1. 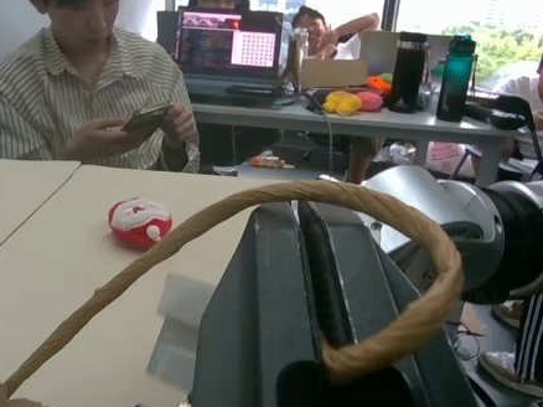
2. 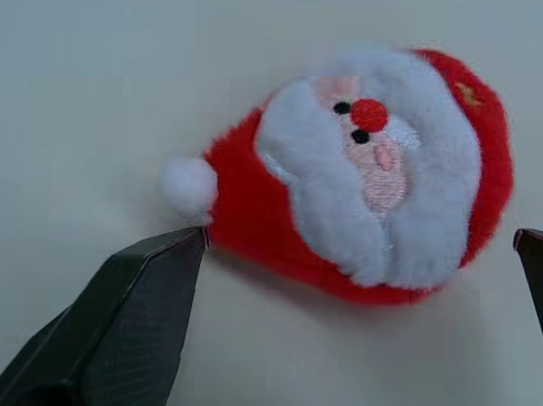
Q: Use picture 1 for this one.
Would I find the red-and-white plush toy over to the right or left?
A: Left
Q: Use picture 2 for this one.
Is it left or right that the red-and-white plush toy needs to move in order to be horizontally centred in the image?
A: Left
